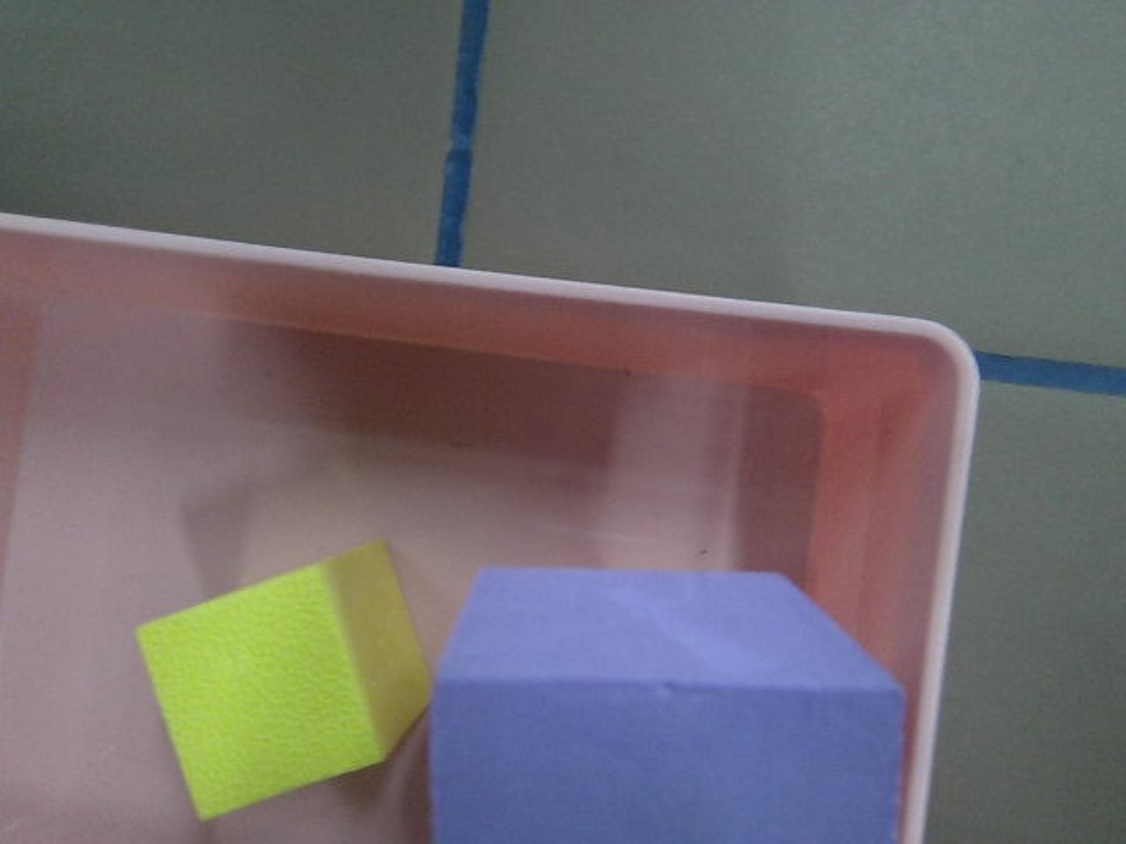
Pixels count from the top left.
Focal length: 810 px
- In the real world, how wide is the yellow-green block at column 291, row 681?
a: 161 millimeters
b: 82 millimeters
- b: 82 millimeters
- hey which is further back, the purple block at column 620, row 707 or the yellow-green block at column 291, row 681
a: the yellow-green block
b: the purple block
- a: the yellow-green block
